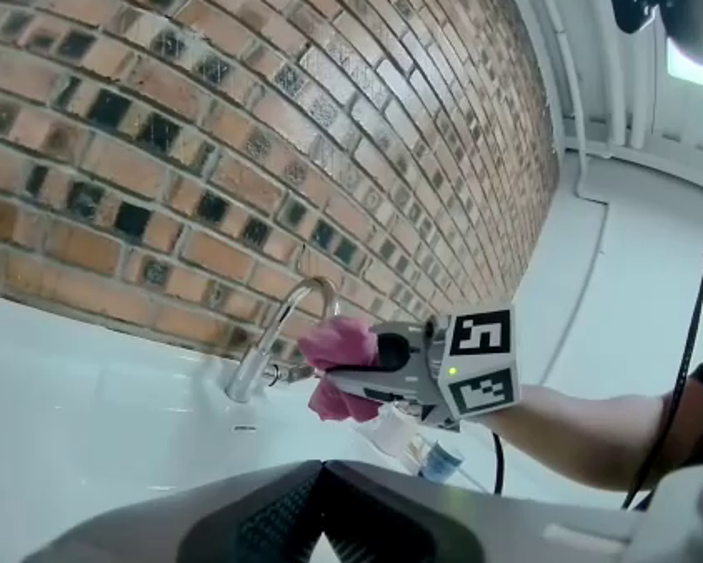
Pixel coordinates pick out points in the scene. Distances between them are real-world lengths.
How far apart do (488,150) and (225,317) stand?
91.1cm

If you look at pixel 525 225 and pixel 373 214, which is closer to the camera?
pixel 373 214

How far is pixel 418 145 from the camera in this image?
574 mm

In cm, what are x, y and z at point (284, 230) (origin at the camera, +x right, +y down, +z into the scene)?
(-11.5, -9.1, 43.0)

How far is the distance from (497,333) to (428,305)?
61.3 centimetres

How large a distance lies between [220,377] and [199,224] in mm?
265

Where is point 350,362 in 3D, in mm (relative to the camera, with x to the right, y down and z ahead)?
(0, 86, 261)

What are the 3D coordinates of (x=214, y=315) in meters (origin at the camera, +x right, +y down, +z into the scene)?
(-0.233, 0.053, 0.386)

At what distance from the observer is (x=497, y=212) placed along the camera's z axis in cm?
92.7

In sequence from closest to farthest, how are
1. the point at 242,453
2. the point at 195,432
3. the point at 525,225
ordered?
1. the point at 195,432
2. the point at 242,453
3. the point at 525,225

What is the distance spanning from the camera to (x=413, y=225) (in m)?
0.641

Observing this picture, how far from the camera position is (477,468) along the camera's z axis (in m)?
0.676

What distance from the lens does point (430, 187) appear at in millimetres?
639

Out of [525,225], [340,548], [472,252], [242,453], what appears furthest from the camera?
[525,225]

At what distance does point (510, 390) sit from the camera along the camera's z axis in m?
0.189

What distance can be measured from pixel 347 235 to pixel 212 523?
50.5 cm

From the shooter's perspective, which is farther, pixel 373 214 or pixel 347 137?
pixel 373 214

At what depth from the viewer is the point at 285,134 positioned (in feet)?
1.250

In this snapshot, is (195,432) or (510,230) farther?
(510,230)

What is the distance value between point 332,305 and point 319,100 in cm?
35.3

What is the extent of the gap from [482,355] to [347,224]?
0.379 metres

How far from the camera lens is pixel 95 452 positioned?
0.489 feet

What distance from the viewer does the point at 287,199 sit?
417mm
